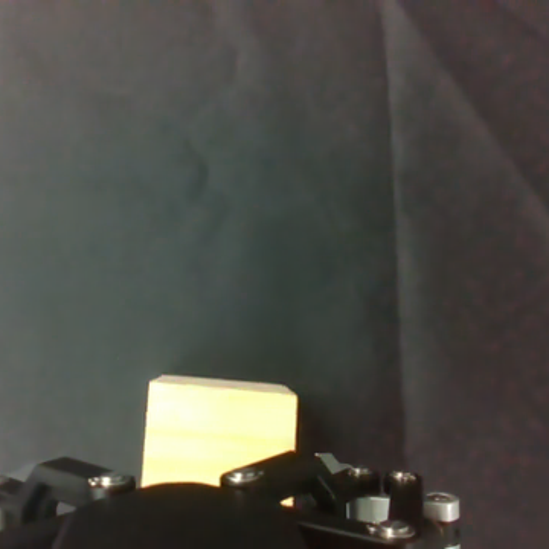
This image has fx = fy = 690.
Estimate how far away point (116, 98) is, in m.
0.362
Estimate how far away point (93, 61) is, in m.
0.364
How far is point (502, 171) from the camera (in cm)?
34.8
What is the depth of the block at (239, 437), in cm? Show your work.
Actual size ≈ 6.2 cm
Endpoints: (145, 429), (295, 442)
Size in pixels = √((295 − 145)² + (442 − 429)²) = 151 px
Distance from the camera = focal length × actual size / size in pixels = 690 × 6.2 / 151 = 28.3 cm
